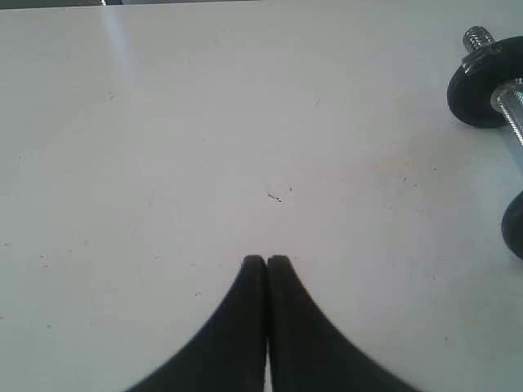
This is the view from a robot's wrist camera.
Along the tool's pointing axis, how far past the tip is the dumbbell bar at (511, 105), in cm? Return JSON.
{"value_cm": 22}

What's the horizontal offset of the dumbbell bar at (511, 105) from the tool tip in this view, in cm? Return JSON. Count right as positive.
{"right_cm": 20}

